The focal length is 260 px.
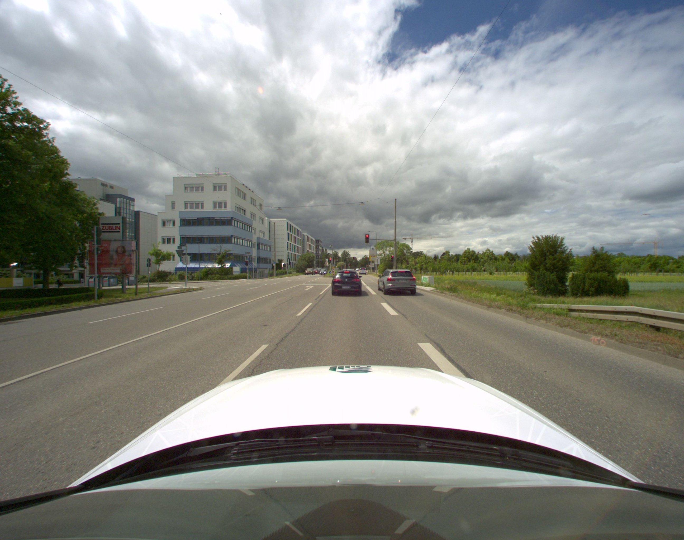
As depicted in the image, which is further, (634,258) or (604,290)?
(634,258)

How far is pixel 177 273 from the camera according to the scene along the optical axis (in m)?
43.1

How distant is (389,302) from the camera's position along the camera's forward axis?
37.6 feet

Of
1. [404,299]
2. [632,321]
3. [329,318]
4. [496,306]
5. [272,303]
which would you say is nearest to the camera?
[632,321]

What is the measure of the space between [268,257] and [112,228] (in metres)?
51.0

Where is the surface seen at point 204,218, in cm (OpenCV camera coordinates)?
(-2959, -1018, 5331)

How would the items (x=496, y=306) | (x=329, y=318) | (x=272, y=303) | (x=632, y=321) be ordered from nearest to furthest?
(x=632, y=321) < (x=329, y=318) < (x=496, y=306) < (x=272, y=303)

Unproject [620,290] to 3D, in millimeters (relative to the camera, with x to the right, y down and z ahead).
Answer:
(20641, 1607, 19307)

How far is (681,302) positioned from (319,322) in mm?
21871

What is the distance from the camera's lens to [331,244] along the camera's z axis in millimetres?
51746

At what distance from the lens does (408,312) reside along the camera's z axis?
8712 mm

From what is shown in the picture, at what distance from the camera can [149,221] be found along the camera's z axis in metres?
69.5

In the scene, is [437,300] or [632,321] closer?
[632,321]

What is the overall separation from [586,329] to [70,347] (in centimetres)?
1070

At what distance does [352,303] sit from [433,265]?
6331 centimetres

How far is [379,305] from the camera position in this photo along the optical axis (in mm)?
10495

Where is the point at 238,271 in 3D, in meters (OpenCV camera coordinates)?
(-18.89, 0.50, 44.49)

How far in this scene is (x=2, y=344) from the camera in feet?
18.6

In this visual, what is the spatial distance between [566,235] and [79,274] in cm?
8026

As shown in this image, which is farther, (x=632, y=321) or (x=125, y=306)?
(x=125, y=306)

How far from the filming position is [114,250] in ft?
73.8

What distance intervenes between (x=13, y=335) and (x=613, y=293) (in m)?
31.7

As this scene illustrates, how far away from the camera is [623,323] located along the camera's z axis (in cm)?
550
